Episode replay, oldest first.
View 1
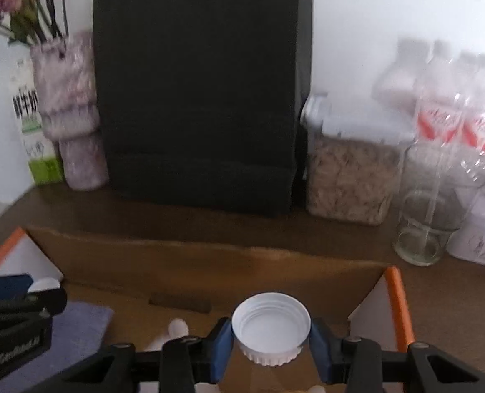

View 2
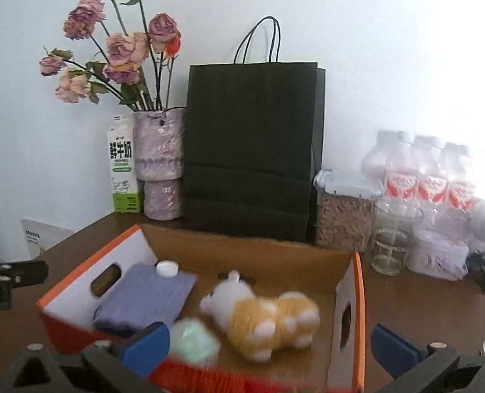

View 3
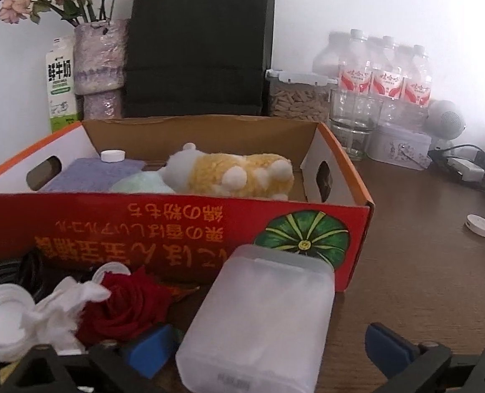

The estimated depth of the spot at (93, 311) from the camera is 143 millimeters.
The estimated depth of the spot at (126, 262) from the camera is 204 millimeters.
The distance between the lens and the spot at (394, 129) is 461 millimeters.
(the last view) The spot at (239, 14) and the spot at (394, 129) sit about 316 millimeters from each other.
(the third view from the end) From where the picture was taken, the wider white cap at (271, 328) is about 120 millimeters away.
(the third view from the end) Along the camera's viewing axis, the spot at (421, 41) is 305 millimeters out.
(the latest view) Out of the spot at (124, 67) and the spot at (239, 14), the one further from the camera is the spot at (124, 67).
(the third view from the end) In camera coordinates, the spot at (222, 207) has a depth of 380 millimeters.
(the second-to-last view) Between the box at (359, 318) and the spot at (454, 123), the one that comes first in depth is the box at (359, 318).
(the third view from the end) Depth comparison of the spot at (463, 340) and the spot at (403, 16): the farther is the spot at (403, 16).
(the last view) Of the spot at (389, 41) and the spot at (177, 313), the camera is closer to the spot at (177, 313).
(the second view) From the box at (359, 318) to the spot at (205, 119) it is 446 millimeters.
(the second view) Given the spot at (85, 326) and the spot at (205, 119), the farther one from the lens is the spot at (205, 119).
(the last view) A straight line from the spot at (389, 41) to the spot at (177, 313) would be 576 millimeters long.
